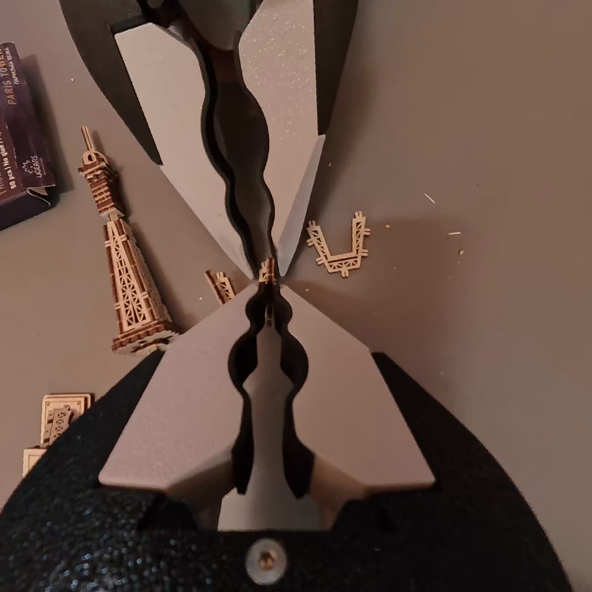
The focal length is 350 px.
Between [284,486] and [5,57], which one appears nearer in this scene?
[284,486]

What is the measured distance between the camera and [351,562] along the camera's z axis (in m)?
0.05

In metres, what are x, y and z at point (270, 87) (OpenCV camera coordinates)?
(-0.010, -0.070, 0.124)

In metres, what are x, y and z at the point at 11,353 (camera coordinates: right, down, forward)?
(-0.152, 0.031, 0.170)

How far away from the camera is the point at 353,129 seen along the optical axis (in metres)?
0.19

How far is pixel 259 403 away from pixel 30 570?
4.79 inches

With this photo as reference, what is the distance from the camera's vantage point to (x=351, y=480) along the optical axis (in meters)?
0.06

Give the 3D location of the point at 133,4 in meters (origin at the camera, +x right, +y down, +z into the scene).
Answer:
(-0.051, -0.090, 0.112)

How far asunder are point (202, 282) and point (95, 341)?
6.4 centimetres

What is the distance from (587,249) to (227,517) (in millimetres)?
212

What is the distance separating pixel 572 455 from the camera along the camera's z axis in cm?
15.9

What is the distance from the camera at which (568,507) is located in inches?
6.08

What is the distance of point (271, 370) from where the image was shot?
168 millimetres

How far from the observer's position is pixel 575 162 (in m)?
0.18

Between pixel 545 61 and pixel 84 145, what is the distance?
244 mm

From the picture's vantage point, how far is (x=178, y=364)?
89 mm

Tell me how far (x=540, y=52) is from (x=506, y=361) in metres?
0.16

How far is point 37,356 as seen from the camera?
6.69 inches
